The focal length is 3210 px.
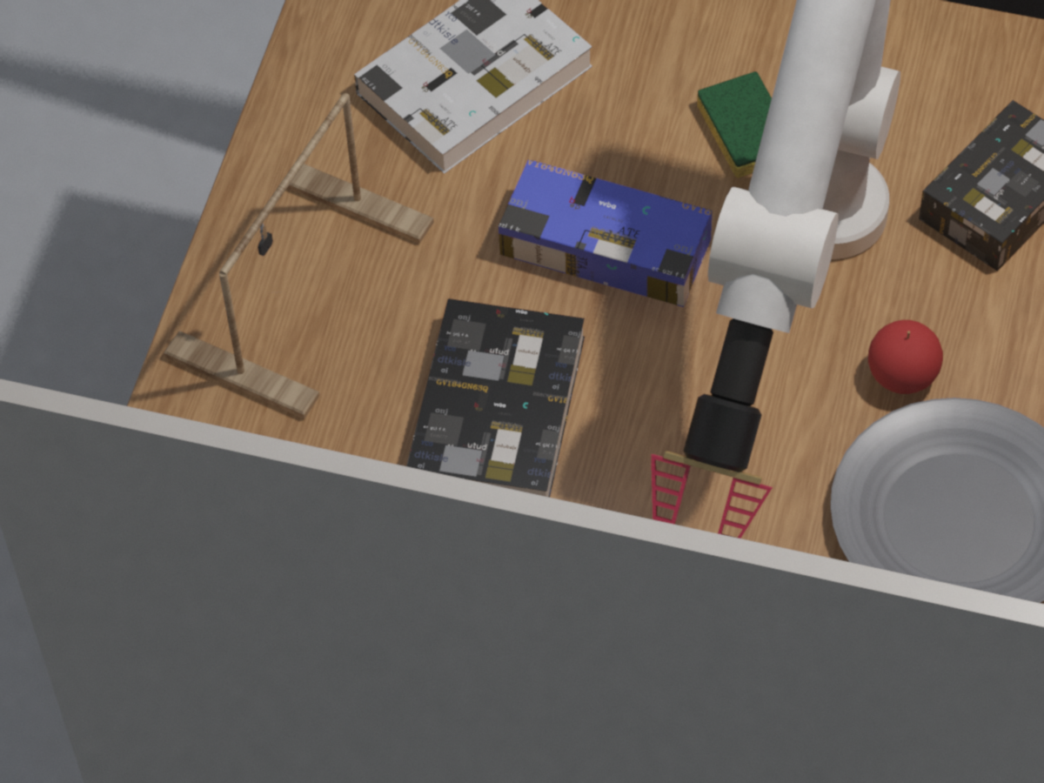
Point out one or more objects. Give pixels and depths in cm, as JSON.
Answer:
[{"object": "box", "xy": [992, 189], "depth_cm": 320.5}, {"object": "book", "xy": [498, 396], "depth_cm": 310.8}]

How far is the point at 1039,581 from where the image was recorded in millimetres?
3003

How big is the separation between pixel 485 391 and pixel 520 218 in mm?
195

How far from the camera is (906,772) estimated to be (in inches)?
110.77

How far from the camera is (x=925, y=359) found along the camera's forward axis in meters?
3.09

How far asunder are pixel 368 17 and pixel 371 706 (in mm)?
808

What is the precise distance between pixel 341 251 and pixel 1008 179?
2.211 ft

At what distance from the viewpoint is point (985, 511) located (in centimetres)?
305.9

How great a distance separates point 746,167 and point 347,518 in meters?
0.77

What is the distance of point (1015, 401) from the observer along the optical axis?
10.267ft

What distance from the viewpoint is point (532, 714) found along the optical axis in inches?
114.67

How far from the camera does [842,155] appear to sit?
3114 mm

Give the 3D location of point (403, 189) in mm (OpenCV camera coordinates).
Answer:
(-122, -207, 3286)

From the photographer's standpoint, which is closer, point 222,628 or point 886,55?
point 222,628

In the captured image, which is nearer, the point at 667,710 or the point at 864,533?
the point at 667,710

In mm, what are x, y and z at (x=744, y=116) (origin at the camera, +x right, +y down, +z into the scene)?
(228, -282, 3293)

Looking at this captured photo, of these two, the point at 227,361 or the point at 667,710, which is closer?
the point at 667,710

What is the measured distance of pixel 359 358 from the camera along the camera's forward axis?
125.02 inches
